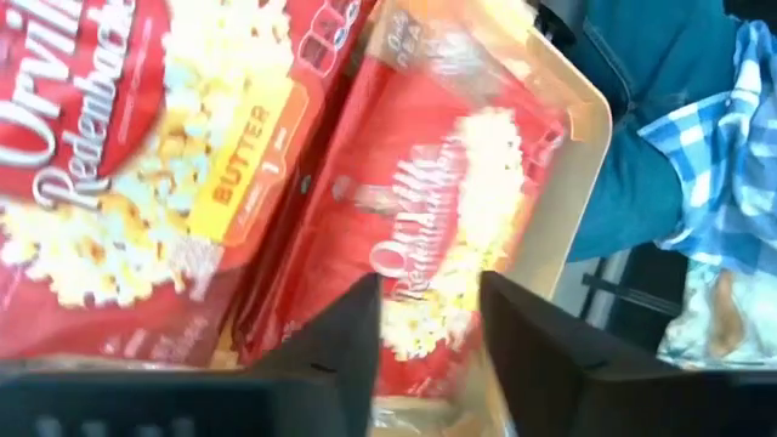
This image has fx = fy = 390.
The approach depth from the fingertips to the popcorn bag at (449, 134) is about 0.07 meters.
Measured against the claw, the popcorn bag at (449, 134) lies right.
